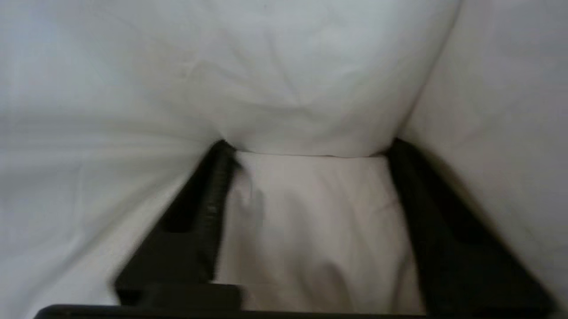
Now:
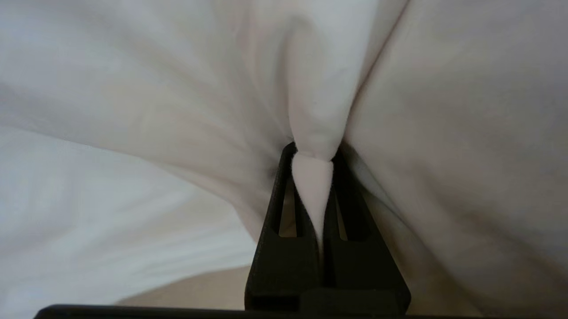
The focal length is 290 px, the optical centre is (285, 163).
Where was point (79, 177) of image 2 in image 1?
out of view
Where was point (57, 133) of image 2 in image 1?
out of view
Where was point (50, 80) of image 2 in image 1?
out of view
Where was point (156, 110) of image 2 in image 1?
out of view
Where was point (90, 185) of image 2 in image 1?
out of view
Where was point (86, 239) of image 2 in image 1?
out of view
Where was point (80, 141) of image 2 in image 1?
out of view
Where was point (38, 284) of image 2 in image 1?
out of view
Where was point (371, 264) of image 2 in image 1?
on the gripper
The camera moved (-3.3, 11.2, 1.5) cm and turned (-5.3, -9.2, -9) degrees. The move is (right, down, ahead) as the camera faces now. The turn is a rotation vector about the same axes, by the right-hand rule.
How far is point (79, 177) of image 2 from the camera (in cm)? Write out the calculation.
Match in image 1: out of view, so can't triangulate
Depth by eye ≈ 15.9 cm
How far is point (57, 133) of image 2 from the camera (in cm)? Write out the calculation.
Match in image 1: out of view, so can't triangulate
Depth by eye ≈ 15.4 cm
